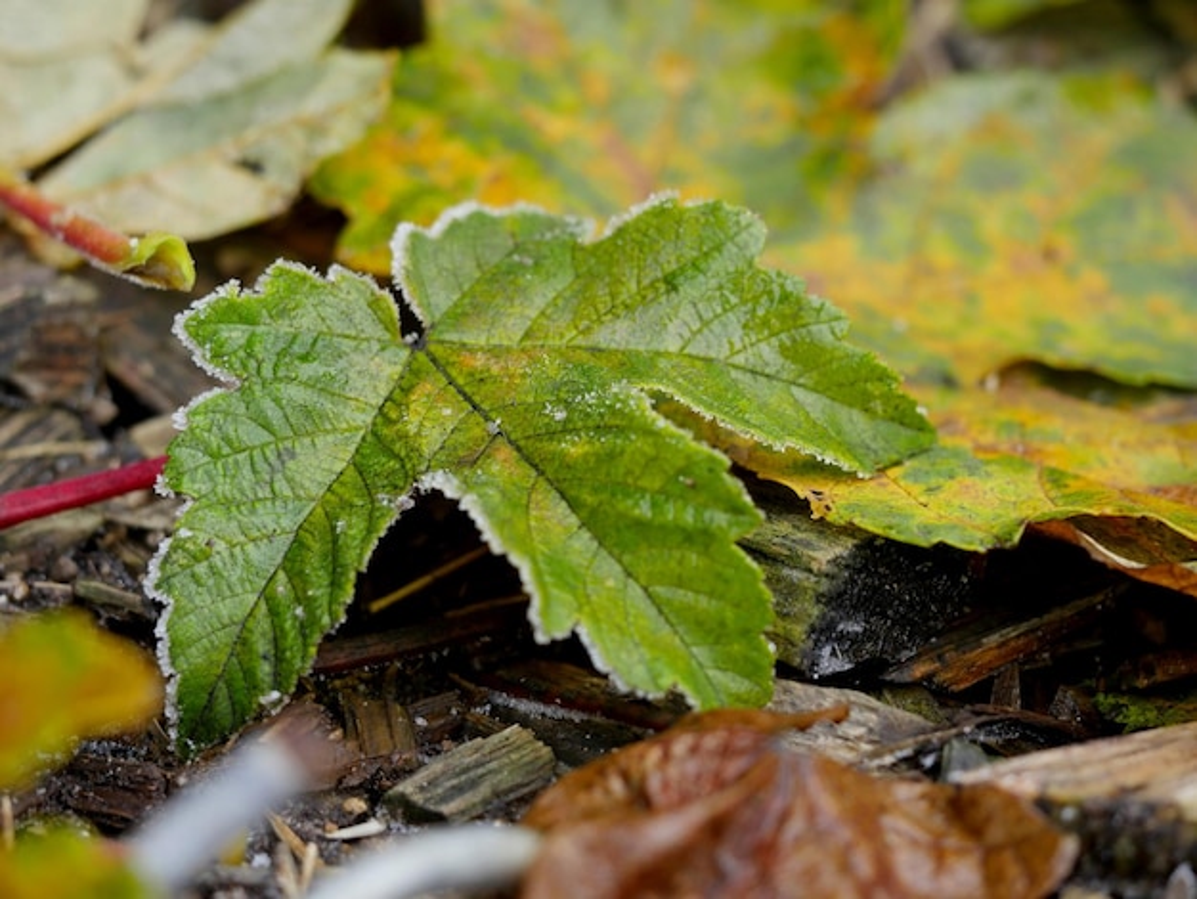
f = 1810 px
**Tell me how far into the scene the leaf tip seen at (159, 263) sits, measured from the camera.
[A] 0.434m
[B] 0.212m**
B

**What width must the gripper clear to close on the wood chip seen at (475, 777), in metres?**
0.007m.

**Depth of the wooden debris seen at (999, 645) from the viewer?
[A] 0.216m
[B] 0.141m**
A

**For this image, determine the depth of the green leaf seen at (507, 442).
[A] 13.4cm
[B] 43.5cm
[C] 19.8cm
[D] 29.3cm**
C

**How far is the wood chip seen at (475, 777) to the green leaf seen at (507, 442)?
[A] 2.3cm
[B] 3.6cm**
B

